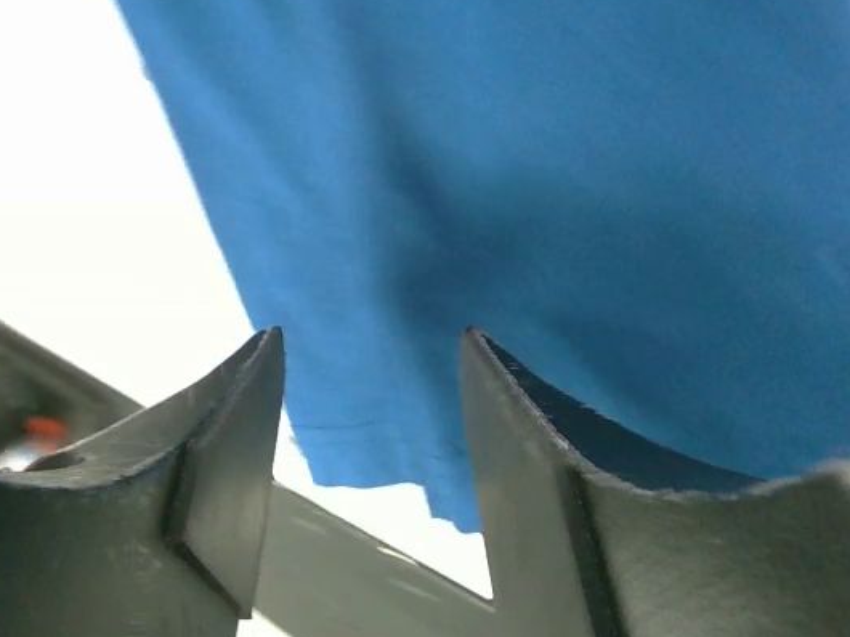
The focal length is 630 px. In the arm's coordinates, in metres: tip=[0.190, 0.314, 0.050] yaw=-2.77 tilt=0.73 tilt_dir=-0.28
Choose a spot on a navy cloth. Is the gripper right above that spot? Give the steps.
Navy cloth: pixel (550, 111)
Where the gripper would land: (450, 286)
Error right in the image ≈ 0.024 m
Error up in the image ≈ 0.052 m
Image right, in the arm's axes = (cos(yaw), sin(yaw)) = (cos(-2.77), sin(-2.77)) = (-0.932, -0.363)
Image up, in the arm's axes = (-sin(yaw), cos(yaw)) = (0.363, -0.932)
Move = error right × image right + error up × image up = 0.024 × (-0.932, -0.363) + 0.052 × (0.363, -0.932) = (-0.003, -0.057) m
New position = tip + move = (0.190, 0.314) + (-0.003, -0.057) = (0.187, 0.257) m
Distance to move = √((-0.003)² + (-0.057)²) = 0.057 m
Lined up (within 0.02 m)? 0.057 ≥ 0.02, so no
